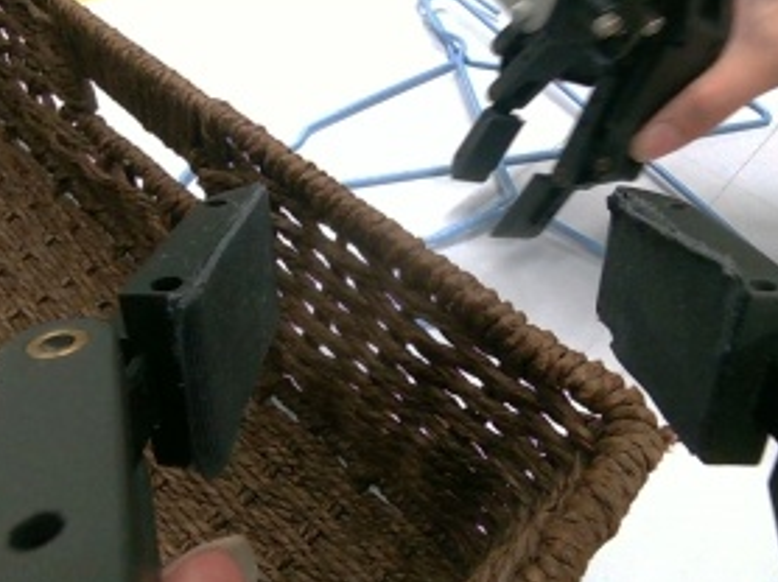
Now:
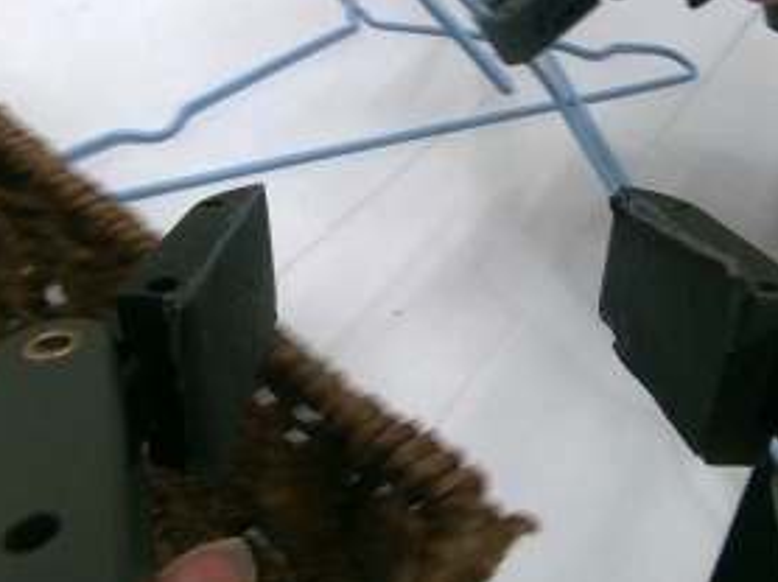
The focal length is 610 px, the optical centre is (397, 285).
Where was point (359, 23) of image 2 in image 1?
[458, 62]
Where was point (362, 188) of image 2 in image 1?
[464, 205]
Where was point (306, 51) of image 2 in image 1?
[411, 84]
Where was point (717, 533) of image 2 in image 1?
out of view
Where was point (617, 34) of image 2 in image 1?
hidden
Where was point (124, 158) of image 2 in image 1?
hidden
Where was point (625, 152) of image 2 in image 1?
[702, 187]
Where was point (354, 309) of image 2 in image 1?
hidden
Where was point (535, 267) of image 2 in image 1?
hidden
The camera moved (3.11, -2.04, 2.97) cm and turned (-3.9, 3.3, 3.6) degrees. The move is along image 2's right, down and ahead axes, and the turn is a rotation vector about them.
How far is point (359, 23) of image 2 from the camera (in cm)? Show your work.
In image 1: (458, 62)
Lens distortion: small
With the camera's turn undone = (458, 62) rotated by (3.9, -3.3, -3.6) degrees = (408, 12)
Shift in x = 408 − 359 = 49 px
Pixels from centre = 408 − 397 = 11 px
Depth = (focal length × move right − pixels from centre × move ahead) ÷ shift = (610 × 3.11 − 11 × 2.97) ÷ 49 = (1897.1 − 32.67) ÷ 49 = 1864.43 ÷ 49 = 38.0 cm
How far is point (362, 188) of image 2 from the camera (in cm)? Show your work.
In image 1: (464, 205)
Lens distortion: small
With the camera's turn undone = (464, 205) rotated by (3.9, -3.3, -3.6) degrees = (423, 160)
Shift in x = 423 − 362 = 61 px
Pixels from centre = 423 − 397 = 26 px
Depth = (focal length × move right − pixels from centre × move ahead) ÷ shift = (610 × 3.11 − 26 × 2.97) ÷ 61 = (1897.1 − 77.22) ÷ 61 = 1819.88 ÷ 61 = 29.8 cm
